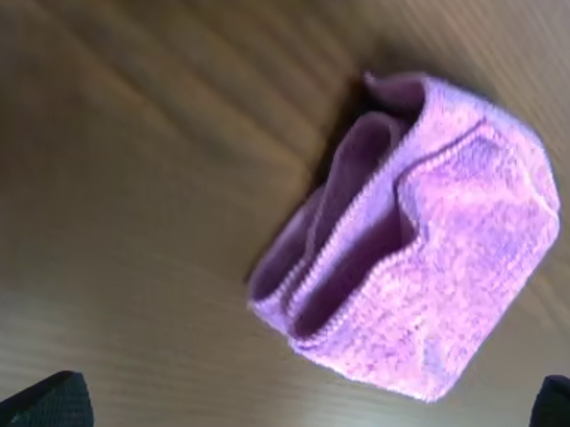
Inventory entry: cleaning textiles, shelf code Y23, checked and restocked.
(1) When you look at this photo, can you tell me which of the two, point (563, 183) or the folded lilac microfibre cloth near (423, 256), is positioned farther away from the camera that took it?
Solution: point (563, 183)
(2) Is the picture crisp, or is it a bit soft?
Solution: Rather soft and blurry
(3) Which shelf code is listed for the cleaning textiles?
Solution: The cleaning textiles are listed under shelf code Y23.
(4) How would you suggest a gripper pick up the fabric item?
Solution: Pinch it gently across the folded layers
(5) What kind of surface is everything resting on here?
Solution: It's a brown surface with a wood-grain look.
